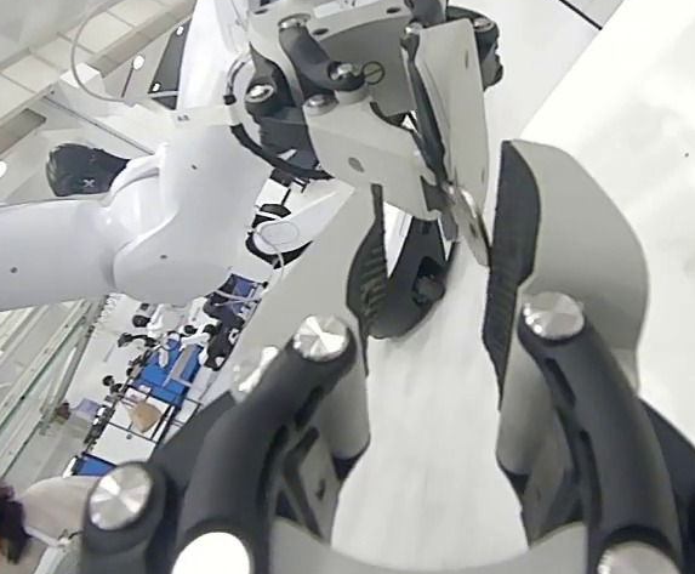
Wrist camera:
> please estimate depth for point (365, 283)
0.112 m.
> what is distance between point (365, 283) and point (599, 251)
0.043 m.
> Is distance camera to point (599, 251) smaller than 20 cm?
Yes.
